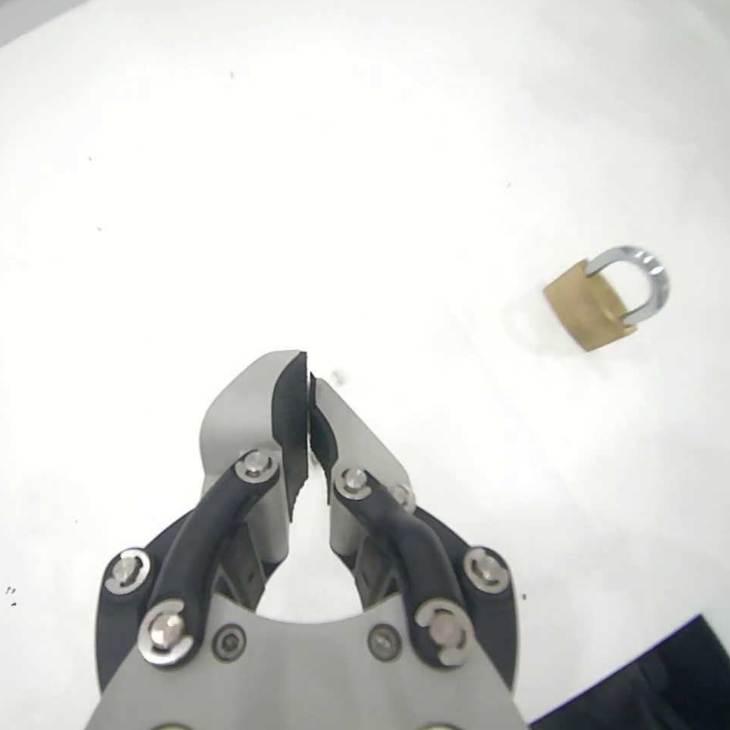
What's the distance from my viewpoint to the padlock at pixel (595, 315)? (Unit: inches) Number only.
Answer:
7.3
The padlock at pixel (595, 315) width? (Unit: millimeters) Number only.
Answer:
41
